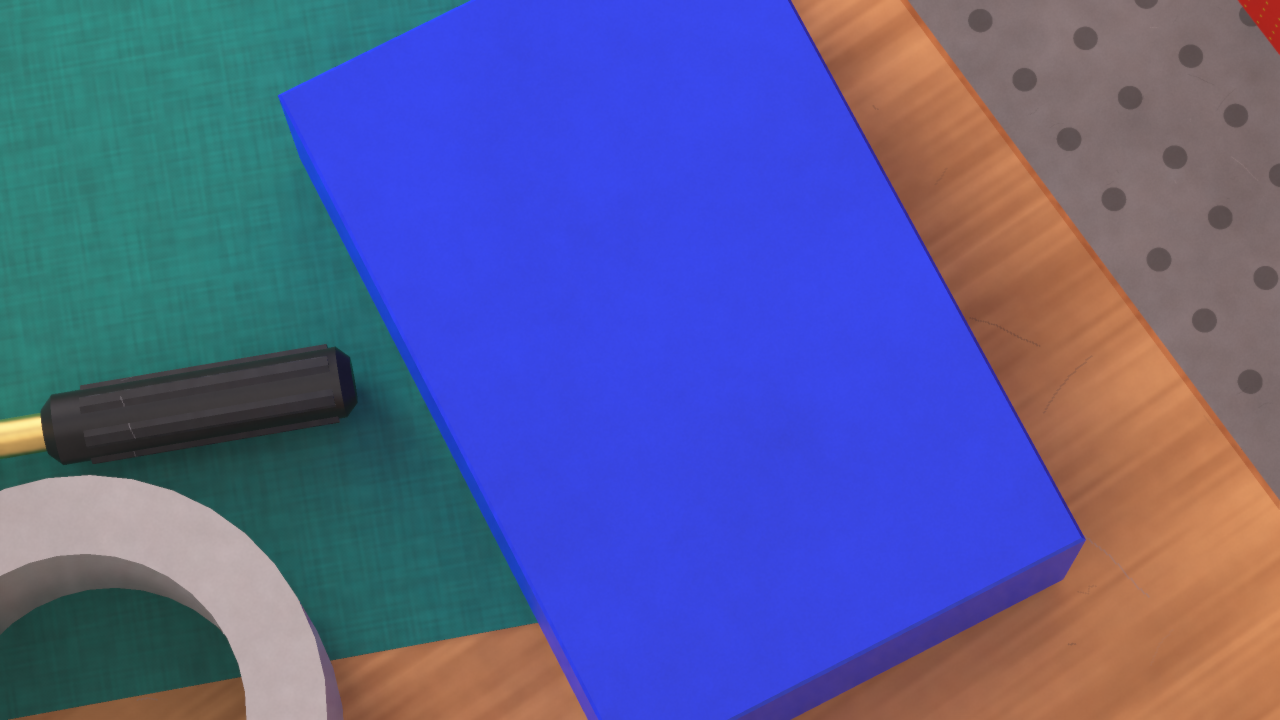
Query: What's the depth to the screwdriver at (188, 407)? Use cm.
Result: roughly 94 cm
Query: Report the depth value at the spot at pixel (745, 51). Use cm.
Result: roughly 92 cm
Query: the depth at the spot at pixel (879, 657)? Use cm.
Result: roughly 91 cm
